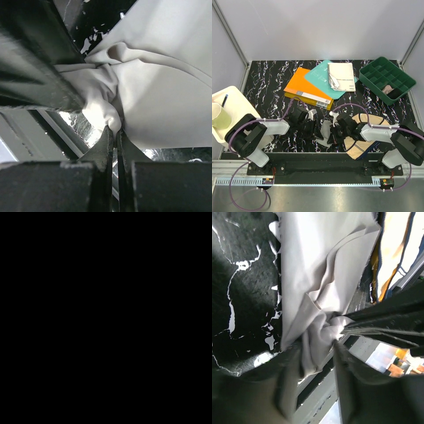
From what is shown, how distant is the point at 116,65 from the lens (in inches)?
5.09

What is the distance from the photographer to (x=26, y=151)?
273 millimetres

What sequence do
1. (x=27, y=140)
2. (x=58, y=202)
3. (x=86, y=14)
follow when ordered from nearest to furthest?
(x=58, y=202) → (x=86, y=14) → (x=27, y=140)

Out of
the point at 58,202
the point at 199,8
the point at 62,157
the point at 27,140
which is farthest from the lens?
the point at 27,140

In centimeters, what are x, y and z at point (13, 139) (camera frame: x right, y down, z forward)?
(-15.0, 5.5, 29.0)

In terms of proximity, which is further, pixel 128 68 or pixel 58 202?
pixel 128 68

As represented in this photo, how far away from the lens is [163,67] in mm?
112

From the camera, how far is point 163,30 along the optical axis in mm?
109

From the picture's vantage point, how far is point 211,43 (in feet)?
0.311

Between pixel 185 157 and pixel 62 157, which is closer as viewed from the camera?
pixel 185 157

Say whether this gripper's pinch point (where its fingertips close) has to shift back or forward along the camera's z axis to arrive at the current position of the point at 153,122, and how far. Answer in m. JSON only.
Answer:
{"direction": "back", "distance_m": 0.023}

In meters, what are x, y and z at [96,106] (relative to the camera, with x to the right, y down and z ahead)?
(-0.007, 0.001, 0.131)

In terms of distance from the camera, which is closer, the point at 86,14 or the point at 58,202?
the point at 58,202

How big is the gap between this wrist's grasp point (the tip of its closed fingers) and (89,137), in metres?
0.044

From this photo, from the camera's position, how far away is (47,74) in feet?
0.349

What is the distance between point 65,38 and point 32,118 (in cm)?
15.2

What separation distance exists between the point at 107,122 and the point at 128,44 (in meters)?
0.060

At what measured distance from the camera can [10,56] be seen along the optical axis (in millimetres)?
94

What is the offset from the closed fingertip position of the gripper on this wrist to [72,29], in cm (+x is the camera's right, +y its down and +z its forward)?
(-3.8, -8.8, 0.5)

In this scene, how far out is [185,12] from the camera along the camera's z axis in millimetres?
98

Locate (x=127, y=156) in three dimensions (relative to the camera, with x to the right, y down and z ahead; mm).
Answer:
(11, 24, 82)

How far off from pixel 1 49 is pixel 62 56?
0.136ft

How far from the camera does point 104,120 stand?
131 mm

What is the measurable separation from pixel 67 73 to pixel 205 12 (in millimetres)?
94

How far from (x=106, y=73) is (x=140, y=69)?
0.026 meters

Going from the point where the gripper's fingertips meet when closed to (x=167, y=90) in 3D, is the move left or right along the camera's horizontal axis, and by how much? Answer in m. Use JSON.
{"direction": "right", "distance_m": 0.033}

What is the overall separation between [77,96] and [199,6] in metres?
0.092
